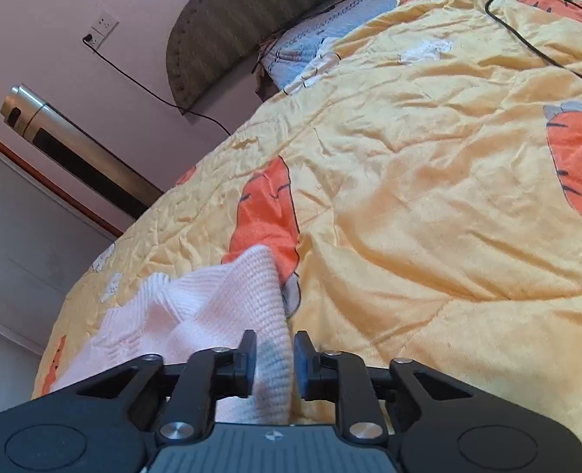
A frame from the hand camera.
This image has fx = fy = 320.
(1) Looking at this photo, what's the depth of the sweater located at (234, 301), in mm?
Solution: 186 millimeters or so.
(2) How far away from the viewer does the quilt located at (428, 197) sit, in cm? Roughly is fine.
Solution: It's 19 centimeters away.
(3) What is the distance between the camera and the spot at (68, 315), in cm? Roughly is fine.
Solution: Roughly 63 centimeters.
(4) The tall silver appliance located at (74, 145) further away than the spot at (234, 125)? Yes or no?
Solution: No.
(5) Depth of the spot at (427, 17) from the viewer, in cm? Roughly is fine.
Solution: It's 34 centimeters away.
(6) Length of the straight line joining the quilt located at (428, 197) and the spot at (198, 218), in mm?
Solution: Approximately 301 millimeters.
